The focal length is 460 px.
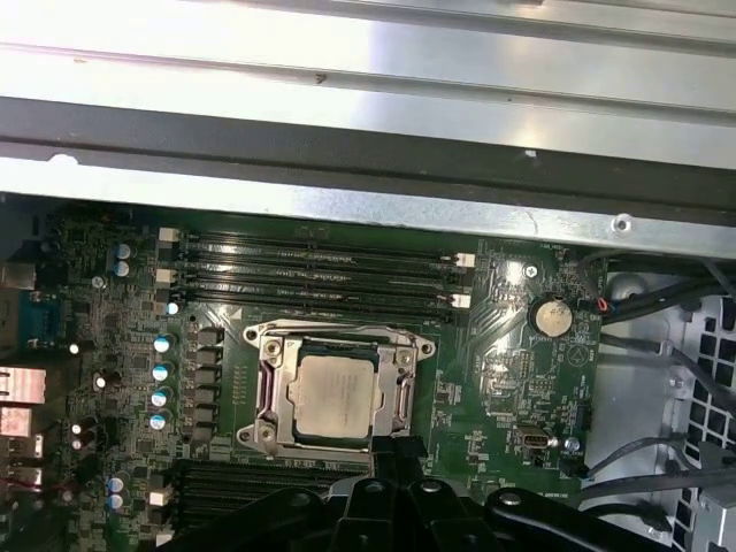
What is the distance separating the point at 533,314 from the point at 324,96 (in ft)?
0.571

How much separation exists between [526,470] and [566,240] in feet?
0.672

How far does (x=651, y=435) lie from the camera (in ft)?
0.903

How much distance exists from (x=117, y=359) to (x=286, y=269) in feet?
0.343

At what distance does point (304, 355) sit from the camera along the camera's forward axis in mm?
244

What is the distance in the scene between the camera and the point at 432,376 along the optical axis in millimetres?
253

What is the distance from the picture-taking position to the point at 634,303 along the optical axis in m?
0.262

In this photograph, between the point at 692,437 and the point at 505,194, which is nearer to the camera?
the point at 505,194

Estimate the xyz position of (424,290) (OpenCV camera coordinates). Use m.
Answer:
(0.032, 0.004, 0.246)

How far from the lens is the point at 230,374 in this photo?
0.815 feet

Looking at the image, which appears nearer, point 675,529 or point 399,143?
point 399,143

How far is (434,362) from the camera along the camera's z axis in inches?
9.94

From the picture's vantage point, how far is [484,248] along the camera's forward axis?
249 millimetres

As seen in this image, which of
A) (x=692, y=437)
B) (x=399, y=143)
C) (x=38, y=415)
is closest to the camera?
(x=399, y=143)

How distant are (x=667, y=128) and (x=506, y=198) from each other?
25.1 cm

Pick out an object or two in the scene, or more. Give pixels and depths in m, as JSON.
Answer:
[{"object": "cpu", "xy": [335, 395], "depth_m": 0.243}]

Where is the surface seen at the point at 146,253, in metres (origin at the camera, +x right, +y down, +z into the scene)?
(-0.118, -0.016, 0.243)

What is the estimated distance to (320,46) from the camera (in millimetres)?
265
